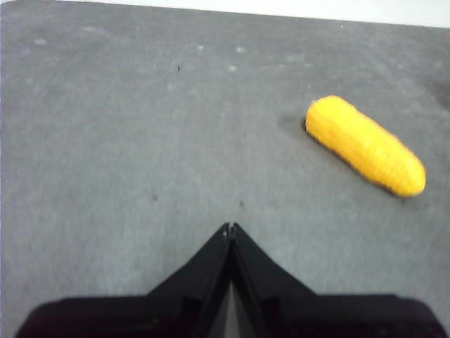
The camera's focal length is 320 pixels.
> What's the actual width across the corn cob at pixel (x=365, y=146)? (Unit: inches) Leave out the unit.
1.8
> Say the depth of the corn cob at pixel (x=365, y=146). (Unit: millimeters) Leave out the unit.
293
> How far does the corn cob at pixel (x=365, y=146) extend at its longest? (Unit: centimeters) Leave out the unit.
13.5
